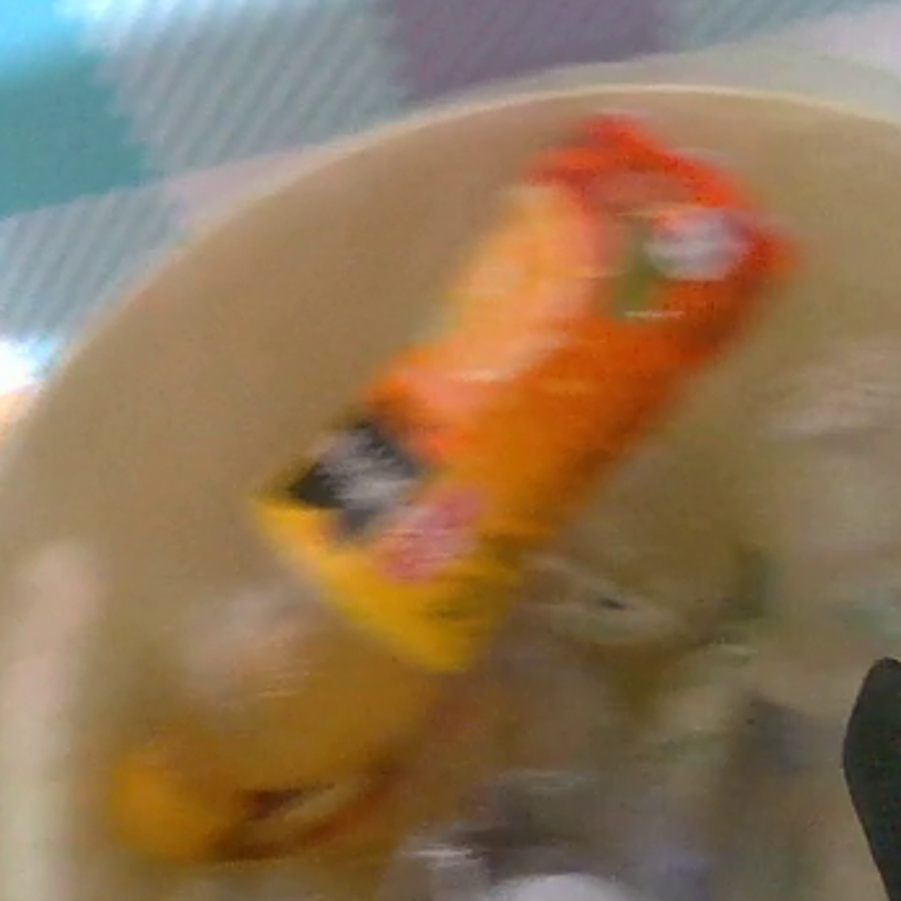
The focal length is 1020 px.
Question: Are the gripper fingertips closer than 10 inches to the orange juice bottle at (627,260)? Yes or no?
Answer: Yes.

